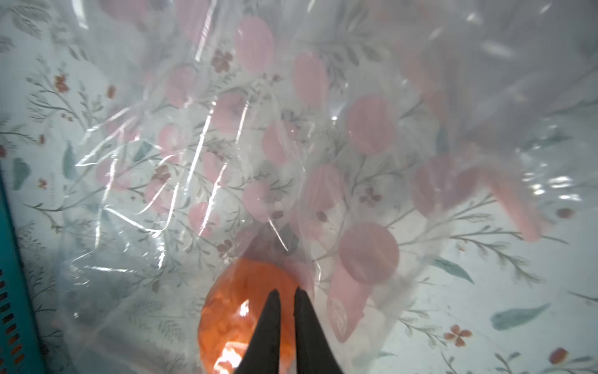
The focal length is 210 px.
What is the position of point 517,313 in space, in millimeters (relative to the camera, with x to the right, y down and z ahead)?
(139, 74, 128)

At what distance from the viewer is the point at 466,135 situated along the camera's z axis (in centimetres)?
11.8

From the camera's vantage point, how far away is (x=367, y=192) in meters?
0.134

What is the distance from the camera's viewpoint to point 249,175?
14.7cm

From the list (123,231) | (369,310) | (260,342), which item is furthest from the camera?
(123,231)

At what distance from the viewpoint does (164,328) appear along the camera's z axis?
18.7 centimetres

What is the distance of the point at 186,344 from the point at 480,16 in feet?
0.973

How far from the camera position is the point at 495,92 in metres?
0.113

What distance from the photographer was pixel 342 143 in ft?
0.432

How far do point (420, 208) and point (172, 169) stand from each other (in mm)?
174

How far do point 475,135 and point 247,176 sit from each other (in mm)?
139

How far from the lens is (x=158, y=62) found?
147 millimetres

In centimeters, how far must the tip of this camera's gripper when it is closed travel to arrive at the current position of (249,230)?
6.9

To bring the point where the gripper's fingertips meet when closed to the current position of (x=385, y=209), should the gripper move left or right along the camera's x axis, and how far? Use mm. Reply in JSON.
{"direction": "right", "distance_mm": 60}

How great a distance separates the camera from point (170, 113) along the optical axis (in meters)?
0.152

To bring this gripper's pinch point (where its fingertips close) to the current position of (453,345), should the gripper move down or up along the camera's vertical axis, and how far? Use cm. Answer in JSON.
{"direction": "down", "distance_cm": 5.0}

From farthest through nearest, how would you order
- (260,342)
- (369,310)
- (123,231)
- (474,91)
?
1. (123,231)
2. (369,310)
3. (474,91)
4. (260,342)

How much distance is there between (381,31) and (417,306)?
162 millimetres

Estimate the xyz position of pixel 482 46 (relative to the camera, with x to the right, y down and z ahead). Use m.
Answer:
(0.102, -0.067, 0.110)

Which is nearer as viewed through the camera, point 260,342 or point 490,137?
point 260,342

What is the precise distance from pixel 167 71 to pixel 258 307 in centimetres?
15.6

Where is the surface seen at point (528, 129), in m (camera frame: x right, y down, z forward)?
(0.128, -0.027, 0.112)

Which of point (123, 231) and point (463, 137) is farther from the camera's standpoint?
point (123, 231)

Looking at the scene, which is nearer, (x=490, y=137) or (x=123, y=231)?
(x=490, y=137)

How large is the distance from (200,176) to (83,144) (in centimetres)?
10.8

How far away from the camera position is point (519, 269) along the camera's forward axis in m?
0.124

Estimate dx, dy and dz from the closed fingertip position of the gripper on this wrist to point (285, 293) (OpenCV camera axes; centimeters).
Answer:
(-0.3, 1.0, 2.8)
